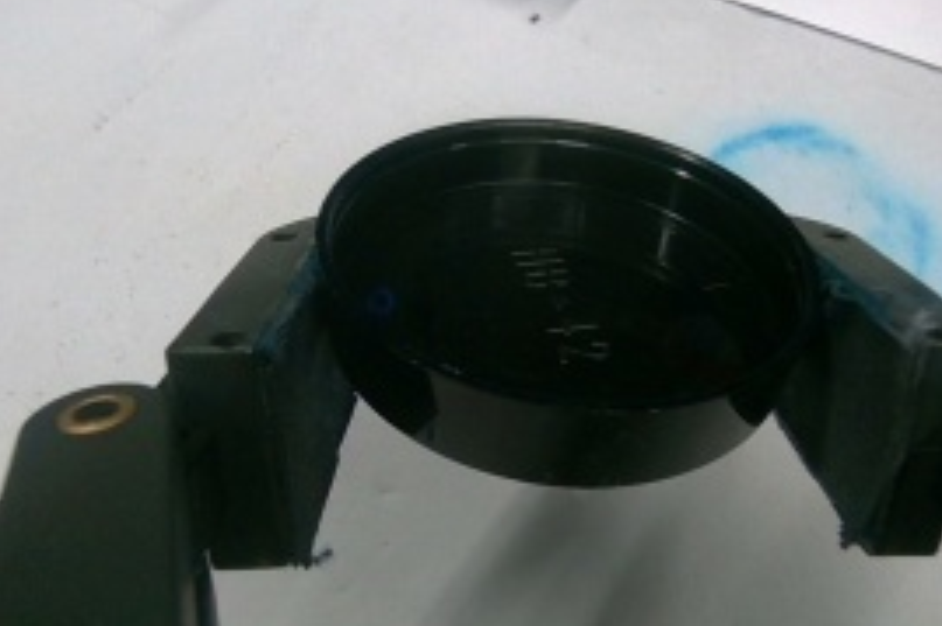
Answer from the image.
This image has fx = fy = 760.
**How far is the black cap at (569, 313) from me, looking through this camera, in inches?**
3 inches

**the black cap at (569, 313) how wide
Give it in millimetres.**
50 millimetres

